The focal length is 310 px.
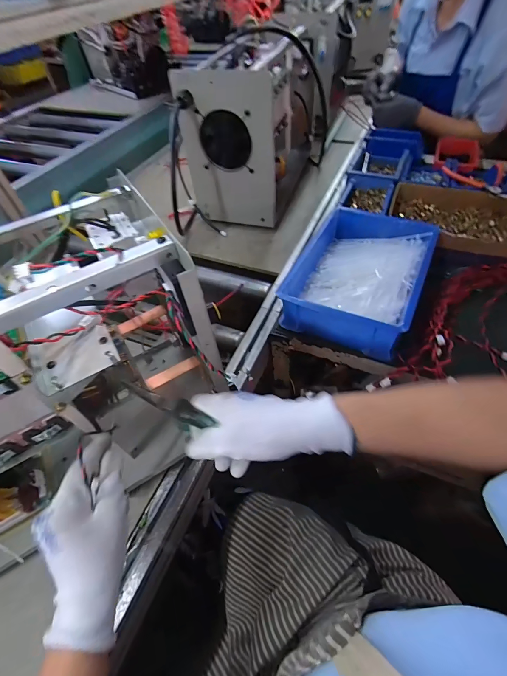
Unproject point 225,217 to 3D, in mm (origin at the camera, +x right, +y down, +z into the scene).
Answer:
(-69, -300, 781)

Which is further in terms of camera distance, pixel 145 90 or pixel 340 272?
pixel 145 90

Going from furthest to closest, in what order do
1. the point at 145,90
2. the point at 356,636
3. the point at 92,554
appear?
the point at 145,90 > the point at 92,554 > the point at 356,636

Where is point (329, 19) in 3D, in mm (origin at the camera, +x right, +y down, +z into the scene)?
(221, -923, 911)

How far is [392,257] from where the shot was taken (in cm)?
60.2

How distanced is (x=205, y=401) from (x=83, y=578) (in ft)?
0.550

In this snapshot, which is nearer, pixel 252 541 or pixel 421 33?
pixel 252 541

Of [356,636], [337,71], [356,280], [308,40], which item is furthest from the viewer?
[337,71]

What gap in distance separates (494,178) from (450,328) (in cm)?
42.7

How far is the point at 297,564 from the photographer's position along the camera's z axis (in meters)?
0.487

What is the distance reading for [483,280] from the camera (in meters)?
0.590

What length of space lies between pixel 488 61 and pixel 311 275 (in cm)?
77.1

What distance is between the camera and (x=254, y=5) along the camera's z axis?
1348mm

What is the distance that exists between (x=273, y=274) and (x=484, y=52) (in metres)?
0.800

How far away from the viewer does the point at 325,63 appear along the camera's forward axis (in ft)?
3.304

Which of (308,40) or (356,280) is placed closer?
(356,280)

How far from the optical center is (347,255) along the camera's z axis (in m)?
0.629

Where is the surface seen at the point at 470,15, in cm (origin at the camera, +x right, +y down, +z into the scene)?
(54.2, -80.7, 78.7)

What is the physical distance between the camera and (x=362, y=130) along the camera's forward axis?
113.4 cm

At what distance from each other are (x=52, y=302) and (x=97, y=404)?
0.510ft

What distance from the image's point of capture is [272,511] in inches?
21.74

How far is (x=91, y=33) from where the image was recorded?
1.550 m

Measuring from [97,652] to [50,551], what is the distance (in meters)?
0.083
